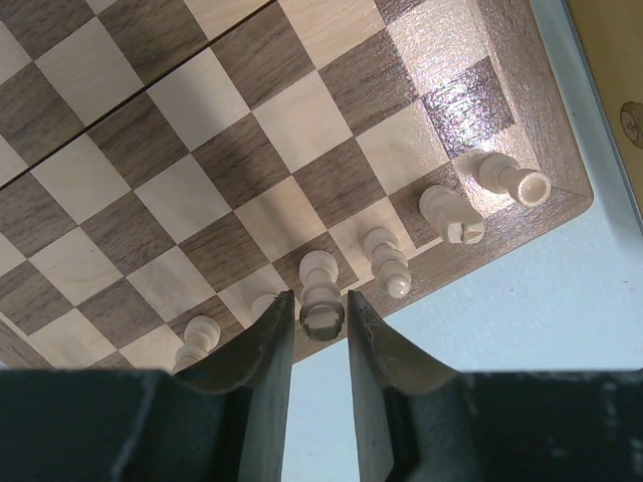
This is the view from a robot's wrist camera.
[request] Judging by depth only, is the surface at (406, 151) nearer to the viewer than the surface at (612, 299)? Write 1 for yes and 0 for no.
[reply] 1
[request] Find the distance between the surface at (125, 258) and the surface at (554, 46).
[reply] 8.6 inches
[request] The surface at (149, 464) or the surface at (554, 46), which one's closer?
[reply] the surface at (149, 464)
